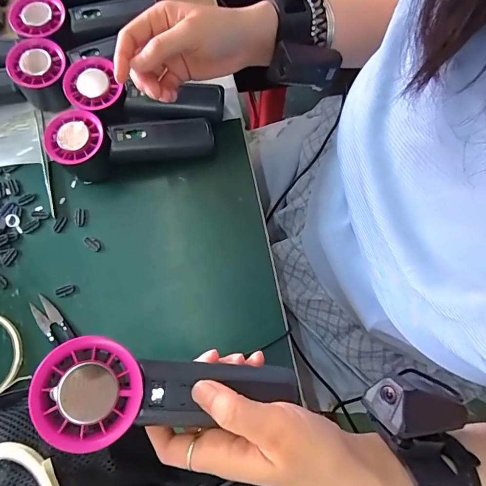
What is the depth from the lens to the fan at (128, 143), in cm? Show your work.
Opposite edges: (43, 138), (212, 152)
True size across the line of sight ≈ 17.3 cm
Size in the image = √((212 - 43)² + (152 - 138)²) = 170 px
Focal length ≈ 390 px
Distance from the camera = focal length × true size / size in the image = 390 × 17.3 / 170 = 39.7 cm
